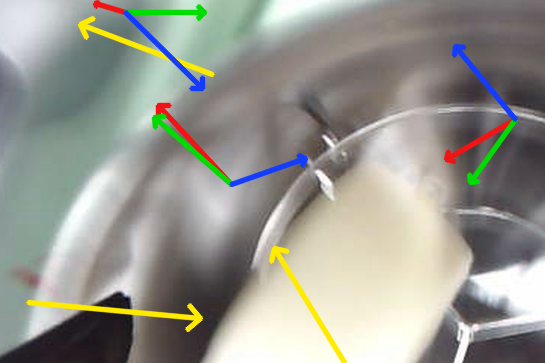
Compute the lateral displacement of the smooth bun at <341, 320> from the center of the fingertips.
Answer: 0.6 cm to the left.
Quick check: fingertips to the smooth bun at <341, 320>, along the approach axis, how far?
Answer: 0.8 cm.
